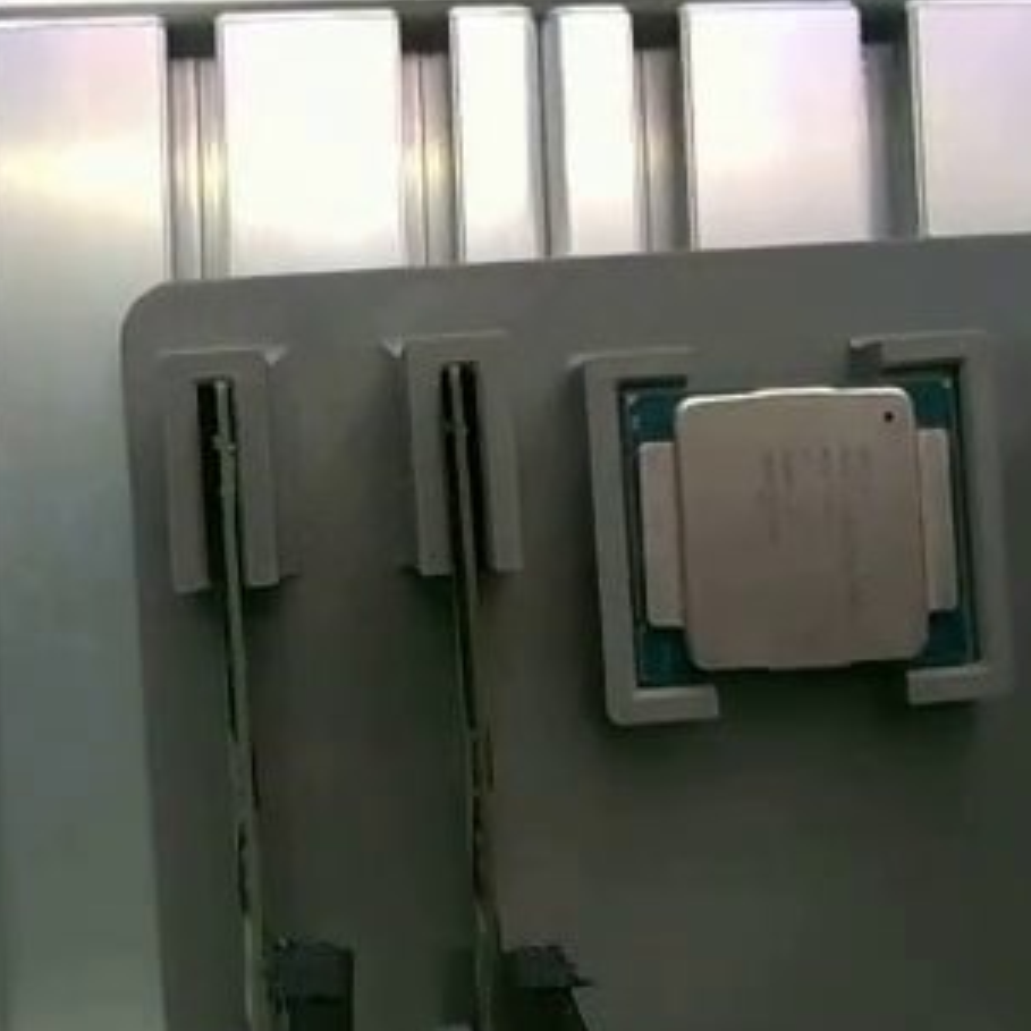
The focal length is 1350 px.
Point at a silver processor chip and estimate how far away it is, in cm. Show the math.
Location: (804, 546)
Opposite edges: (793, 393), (808, 669)
Apparent size = √((808 − 793)² + (669 − 393)²) = 276 px
Real size ≈ 4.2 cm
Depth = focal length × real size / apparent size = 1350 × 4.2 / 276 = 20.5 cm
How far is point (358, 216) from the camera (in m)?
0.229
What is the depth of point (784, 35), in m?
0.232
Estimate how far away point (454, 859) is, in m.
0.216
